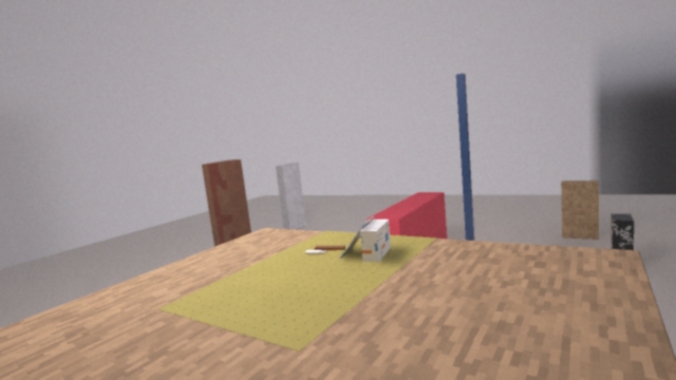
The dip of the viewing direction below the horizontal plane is 9°.
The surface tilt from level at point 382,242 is 90°.
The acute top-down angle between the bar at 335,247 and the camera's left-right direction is 16°.
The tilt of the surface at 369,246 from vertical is 0°.
